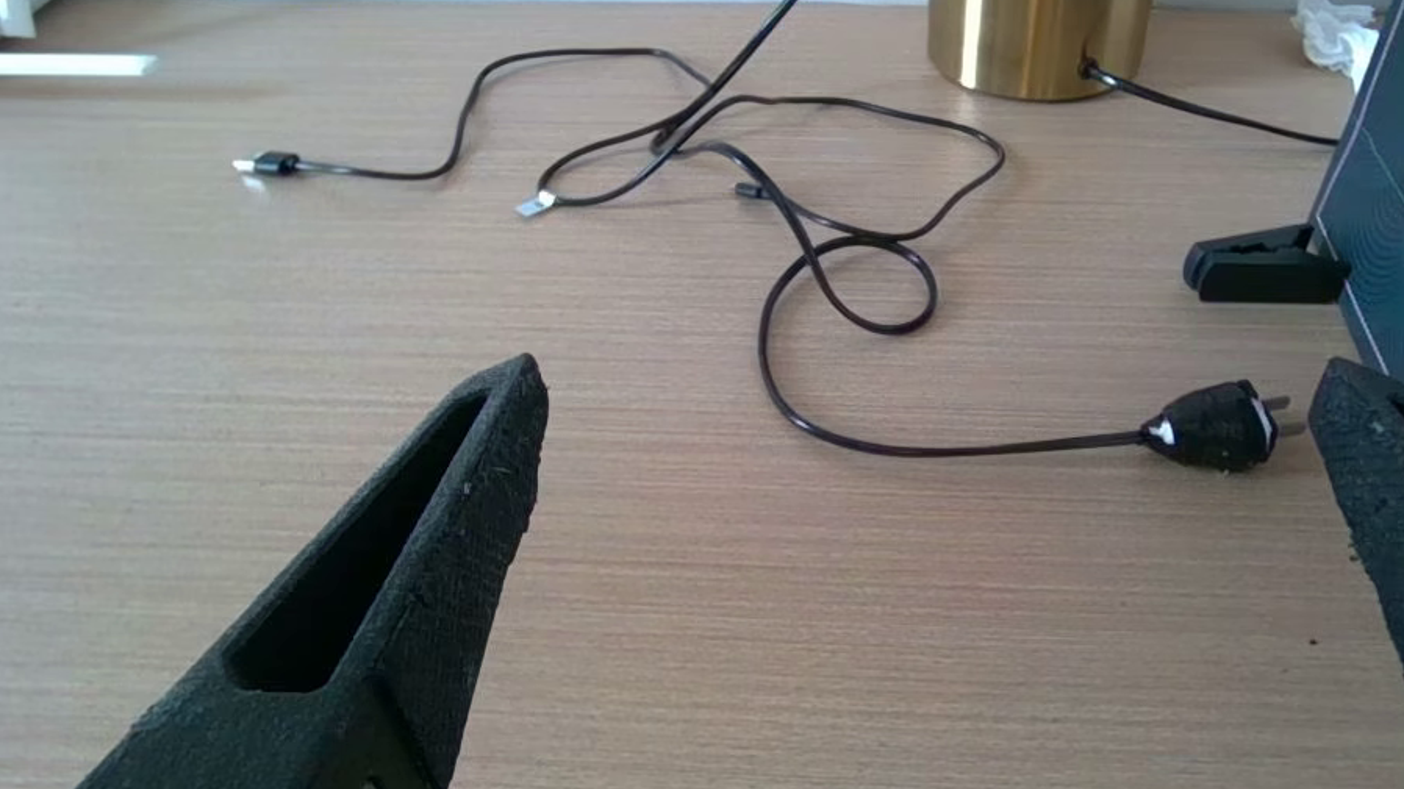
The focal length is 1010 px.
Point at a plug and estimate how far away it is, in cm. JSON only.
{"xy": [1218, 430], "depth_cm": 34.9}
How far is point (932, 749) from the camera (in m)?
0.290
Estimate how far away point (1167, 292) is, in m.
0.428
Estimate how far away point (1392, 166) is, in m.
0.382
